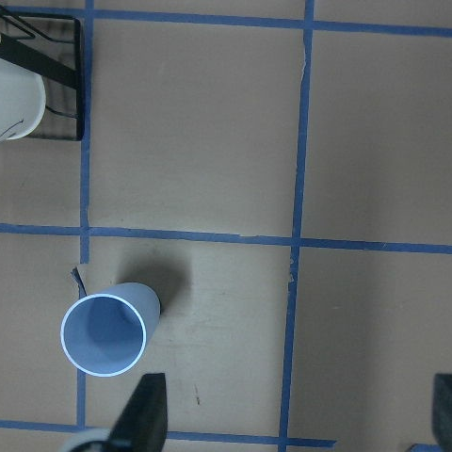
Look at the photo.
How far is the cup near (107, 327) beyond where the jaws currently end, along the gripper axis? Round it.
0.31 m ahead.
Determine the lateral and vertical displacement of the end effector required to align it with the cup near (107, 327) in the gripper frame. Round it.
Aligning the claw with the cup near (107, 327) in the gripper's frame takes 0.18 m to the left and 0.09 m down.
